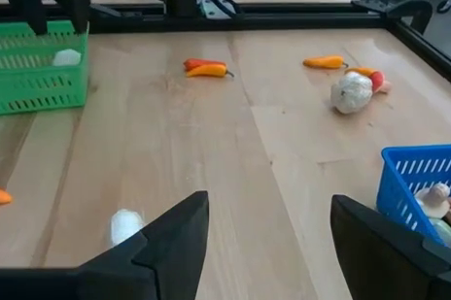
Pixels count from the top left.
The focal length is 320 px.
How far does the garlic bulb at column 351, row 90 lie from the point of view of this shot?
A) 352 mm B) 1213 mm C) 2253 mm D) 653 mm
A)

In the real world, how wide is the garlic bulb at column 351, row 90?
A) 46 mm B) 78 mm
A)

